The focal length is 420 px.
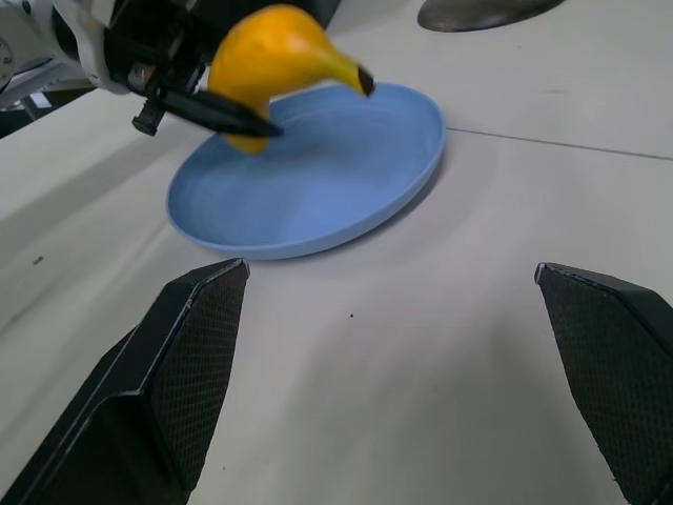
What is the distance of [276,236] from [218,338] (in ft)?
0.564

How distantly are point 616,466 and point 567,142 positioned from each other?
22.4cm

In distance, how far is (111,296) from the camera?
0.269 metres

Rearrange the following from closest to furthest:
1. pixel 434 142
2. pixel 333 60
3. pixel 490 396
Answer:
pixel 490 396, pixel 333 60, pixel 434 142

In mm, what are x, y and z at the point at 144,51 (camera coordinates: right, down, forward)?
(-105, -113, 232)

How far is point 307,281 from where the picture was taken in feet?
0.730

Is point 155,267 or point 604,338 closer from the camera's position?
point 604,338

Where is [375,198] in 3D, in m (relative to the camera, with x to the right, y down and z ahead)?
(0.026, -0.031, 0.247)

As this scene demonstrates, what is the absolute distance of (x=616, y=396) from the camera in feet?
0.236

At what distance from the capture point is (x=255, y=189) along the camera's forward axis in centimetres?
29.4

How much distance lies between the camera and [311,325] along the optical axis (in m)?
0.201

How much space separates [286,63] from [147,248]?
0.164 metres

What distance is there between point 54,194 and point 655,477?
488mm

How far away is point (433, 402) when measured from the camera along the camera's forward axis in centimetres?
15.8

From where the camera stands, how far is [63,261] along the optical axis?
316mm

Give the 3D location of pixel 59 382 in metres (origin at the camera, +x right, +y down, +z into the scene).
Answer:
(-0.151, 0.073, 0.228)

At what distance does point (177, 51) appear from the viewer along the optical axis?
246 mm

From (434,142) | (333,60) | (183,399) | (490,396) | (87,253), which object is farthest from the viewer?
(87,253)

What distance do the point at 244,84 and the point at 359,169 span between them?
9.0 cm

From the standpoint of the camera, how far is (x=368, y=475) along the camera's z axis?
0.480ft

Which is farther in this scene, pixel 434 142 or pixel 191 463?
pixel 434 142

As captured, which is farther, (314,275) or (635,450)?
(314,275)

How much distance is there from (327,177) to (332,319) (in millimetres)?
115
